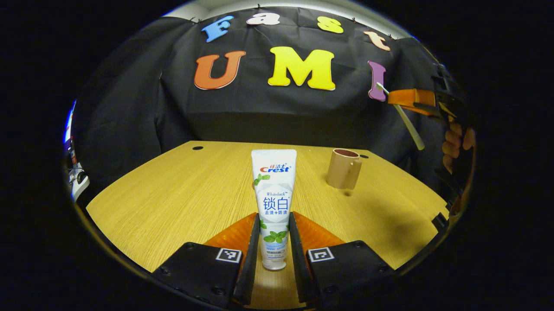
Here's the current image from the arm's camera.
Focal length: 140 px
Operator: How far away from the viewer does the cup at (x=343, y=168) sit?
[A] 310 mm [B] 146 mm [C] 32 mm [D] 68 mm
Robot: A
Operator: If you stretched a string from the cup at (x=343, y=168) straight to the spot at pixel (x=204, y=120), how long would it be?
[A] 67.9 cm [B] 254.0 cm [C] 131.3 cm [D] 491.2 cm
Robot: A
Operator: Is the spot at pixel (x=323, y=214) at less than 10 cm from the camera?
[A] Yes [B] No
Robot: B
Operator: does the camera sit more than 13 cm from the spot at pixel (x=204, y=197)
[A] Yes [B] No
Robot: A
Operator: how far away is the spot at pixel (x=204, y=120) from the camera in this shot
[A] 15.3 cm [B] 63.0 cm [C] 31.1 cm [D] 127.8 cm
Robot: B
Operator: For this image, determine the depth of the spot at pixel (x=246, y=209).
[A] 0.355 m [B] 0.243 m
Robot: B
